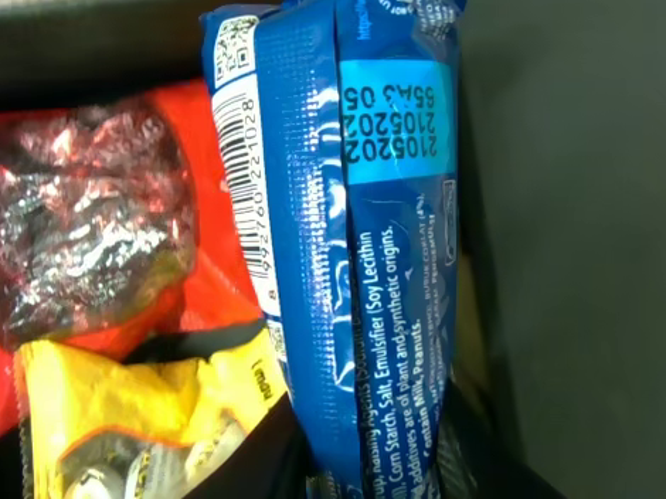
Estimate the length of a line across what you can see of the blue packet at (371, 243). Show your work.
Physical size ≈ 3.5 cm
Edge pixels: (241, 243), (456, 243)
Apparent size = 456 - 241 = 215 px
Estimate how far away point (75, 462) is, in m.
0.138
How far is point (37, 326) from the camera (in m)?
0.144
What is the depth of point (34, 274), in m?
0.144
